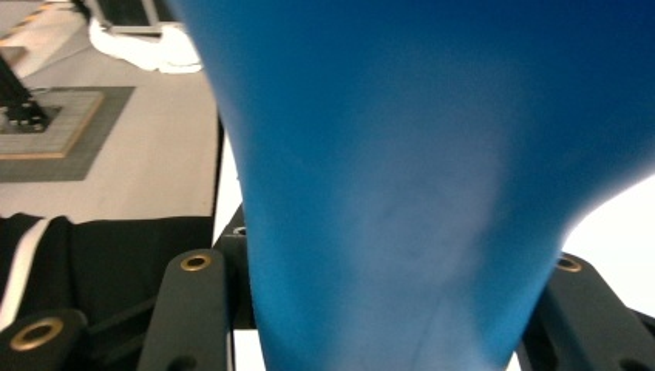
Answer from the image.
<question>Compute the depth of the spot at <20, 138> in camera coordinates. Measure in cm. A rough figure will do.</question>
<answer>Roughly 124 cm.</answer>
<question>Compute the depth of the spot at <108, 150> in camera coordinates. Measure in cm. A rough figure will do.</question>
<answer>Roughly 126 cm.</answer>
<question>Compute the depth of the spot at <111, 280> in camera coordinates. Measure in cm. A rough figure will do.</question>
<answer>Roughly 34 cm.</answer>
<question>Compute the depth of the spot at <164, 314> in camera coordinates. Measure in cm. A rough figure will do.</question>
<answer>Roughly 6 cm.</answer>
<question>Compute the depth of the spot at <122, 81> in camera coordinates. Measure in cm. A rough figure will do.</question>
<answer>Roughly 159 cm.</answer>
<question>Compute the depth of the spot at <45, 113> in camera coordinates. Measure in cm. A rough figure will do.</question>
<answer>Roughly 131 cm.</answer>
